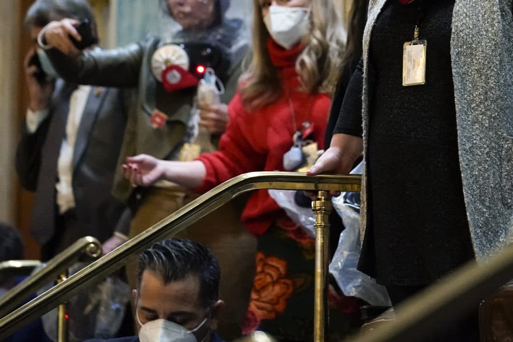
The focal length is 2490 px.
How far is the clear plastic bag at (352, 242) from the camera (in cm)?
617.1
